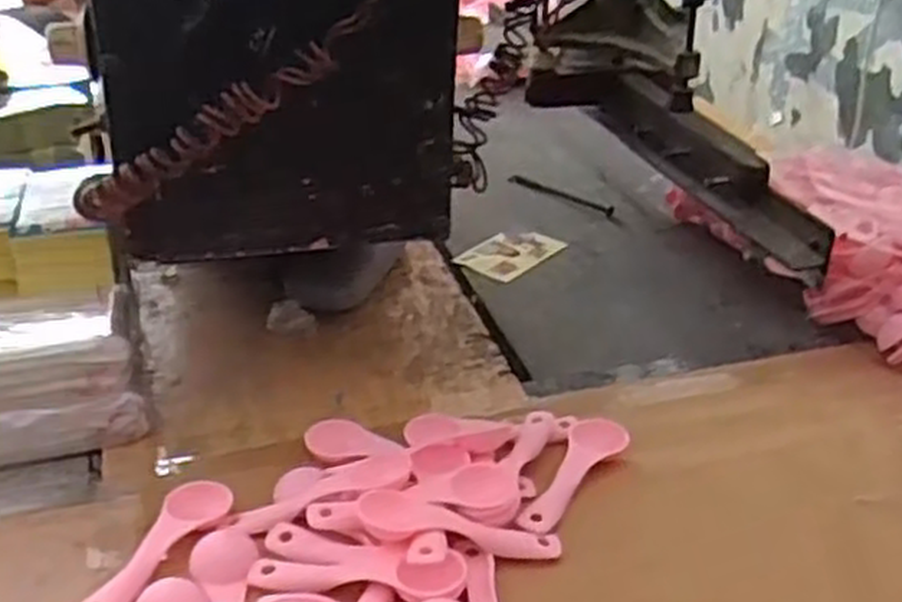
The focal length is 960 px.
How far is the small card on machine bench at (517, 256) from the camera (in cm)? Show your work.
Endpoints: (453, 261), (567, 244)
Actual size ~ 10.0 cm
Size in pixels = sqrt((567 - 453)**2 + (261 - 244)**2) = 115 px
Distance from the camera = focal length * actual size / size in pixels = 960 * 10.0 / 115 = 83.5 cm
